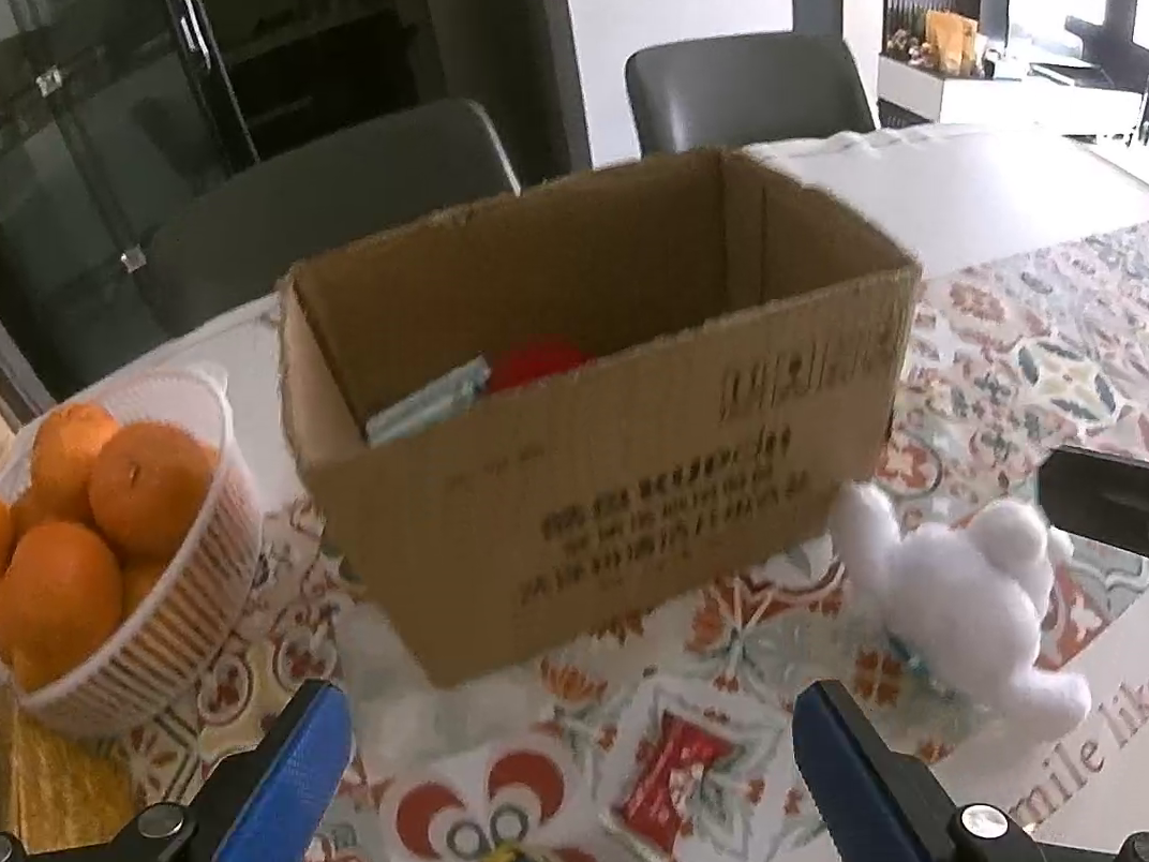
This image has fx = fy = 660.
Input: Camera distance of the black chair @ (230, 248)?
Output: 54.1 cm
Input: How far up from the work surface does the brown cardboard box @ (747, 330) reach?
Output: 15.4 cm
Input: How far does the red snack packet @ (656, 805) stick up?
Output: 1.9 cm
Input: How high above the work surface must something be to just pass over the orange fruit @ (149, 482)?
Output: 11.7 cm
